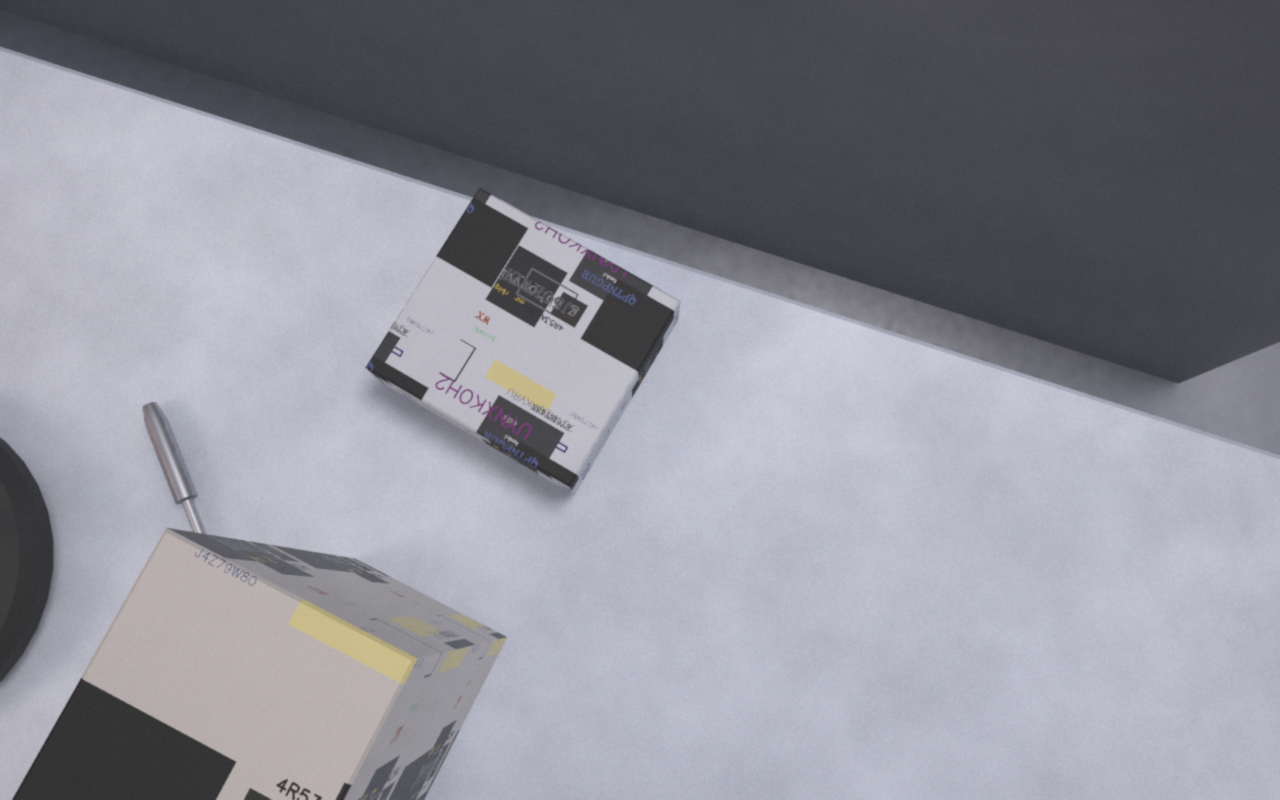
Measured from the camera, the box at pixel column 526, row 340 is 39.6 centimeters away.
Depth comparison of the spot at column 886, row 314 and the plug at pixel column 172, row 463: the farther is the spot at column 886, row 314.
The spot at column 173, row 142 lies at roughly 43.9 centimeters from the camera.
